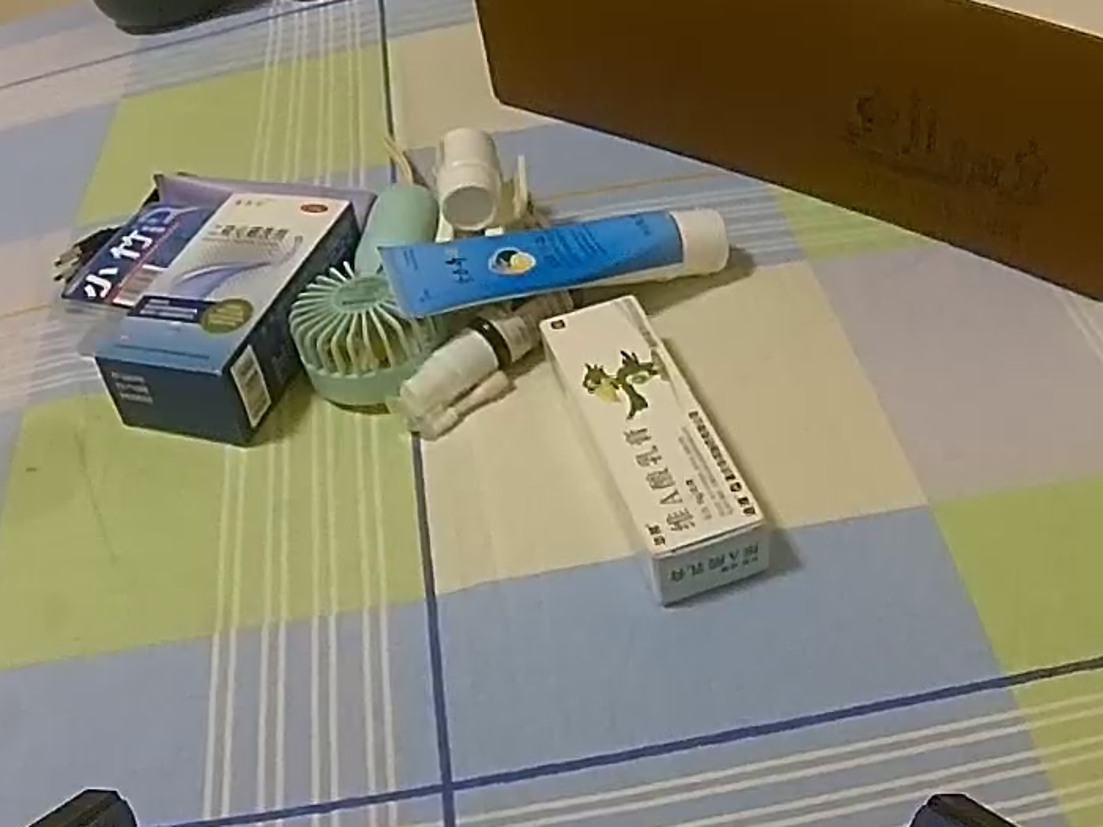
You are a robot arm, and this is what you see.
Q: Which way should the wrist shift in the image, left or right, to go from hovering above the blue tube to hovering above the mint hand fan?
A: left
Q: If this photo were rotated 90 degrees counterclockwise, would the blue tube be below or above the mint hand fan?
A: above
